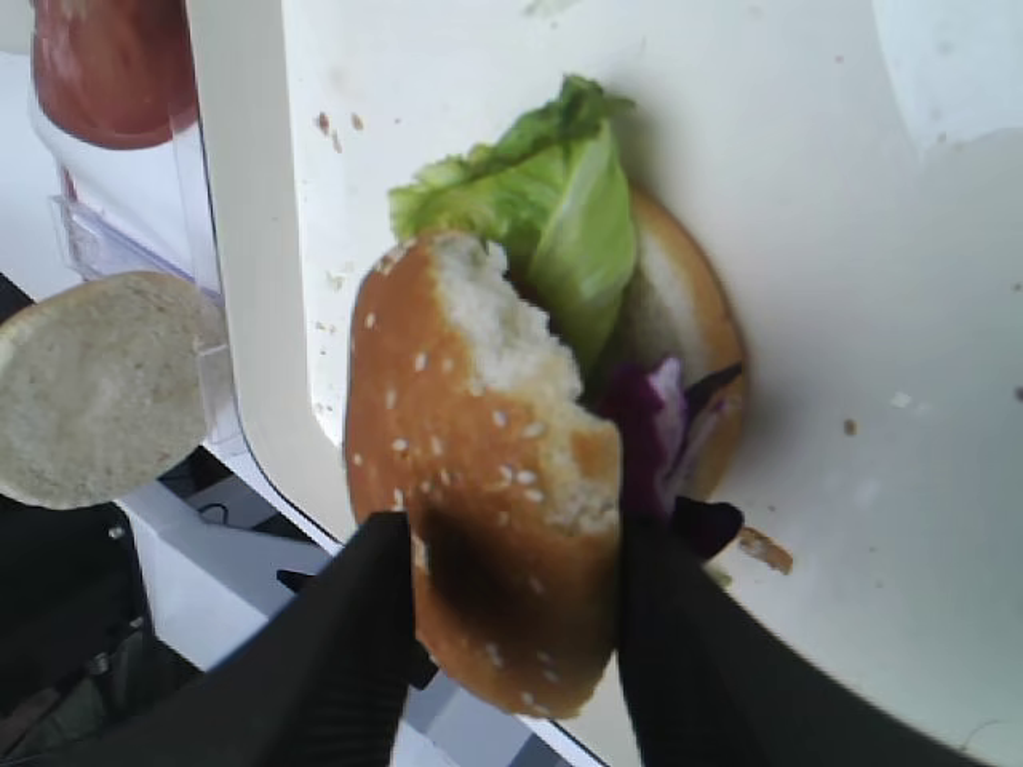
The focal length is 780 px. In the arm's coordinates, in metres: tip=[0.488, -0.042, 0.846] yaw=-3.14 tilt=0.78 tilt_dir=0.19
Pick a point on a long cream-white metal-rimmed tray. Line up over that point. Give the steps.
Long cream-white metal-rimmed tray: pixel (836, 151)
Going straight down, the gripper lands at: (514, 575)
Offset right in the picture ≈ 0.008 m
Offset up in the picture ≈ 0.054 m
Picture right, in the arm's axes = (cos(yaw), sin(yaw)) = (cos(-3.14), sin(-3.14)) = (-1.000, -0.002)
Picture up, in the arm's axes = (-sin(yaw), cos(yaw)) = (0.002, -1.000)
Move = offset right · picture right + offset up · picture up = 0.008 · (-1.000, -0.002) + 0.054 · (0.002, -1.000) = (-0.008, -0.054) m
New position = tip + move = (0.488, -0.042) + (-0.008, -0.054) = (0.480, -0.096) m
Distance to move = √((-0.008)² + (-0.054)²) = 0.055 m
Lined up before moving (within 0.02 m)? 0.055 ≥ 0.02, so no
